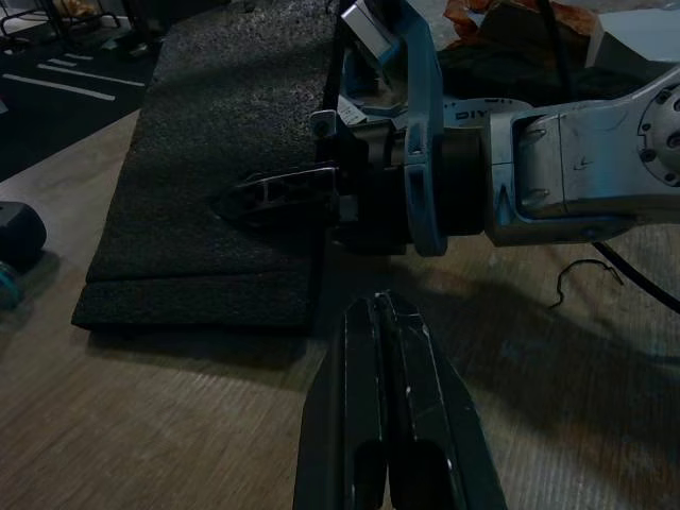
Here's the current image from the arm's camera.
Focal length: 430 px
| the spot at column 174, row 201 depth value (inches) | 10 |
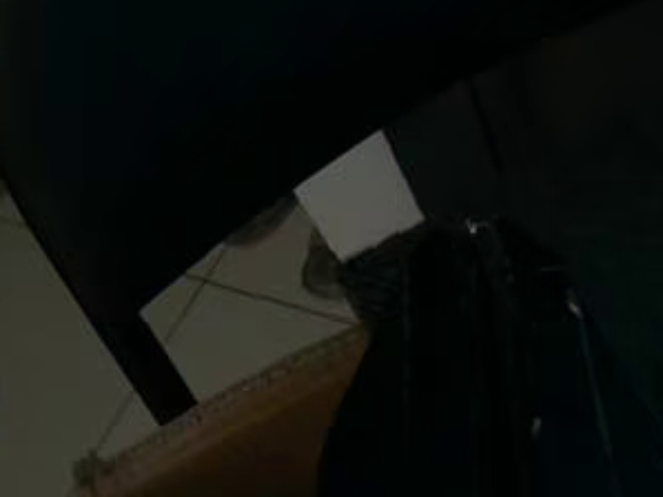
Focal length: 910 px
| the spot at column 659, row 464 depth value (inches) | 3 |
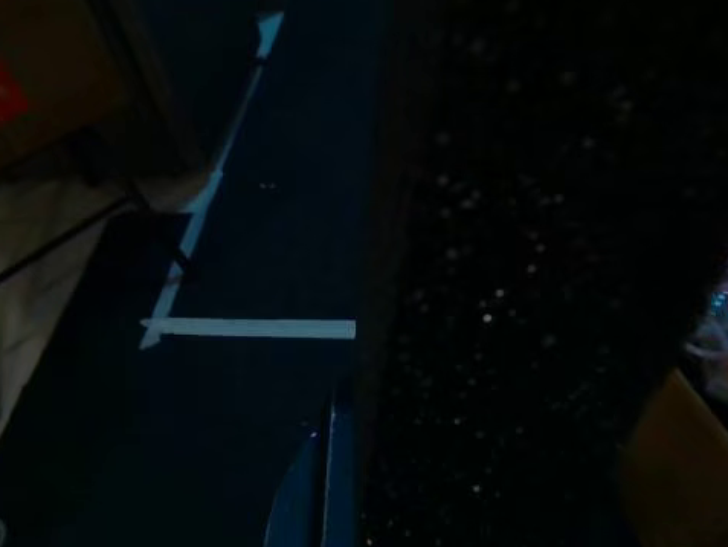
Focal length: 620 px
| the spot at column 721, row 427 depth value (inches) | 19 |
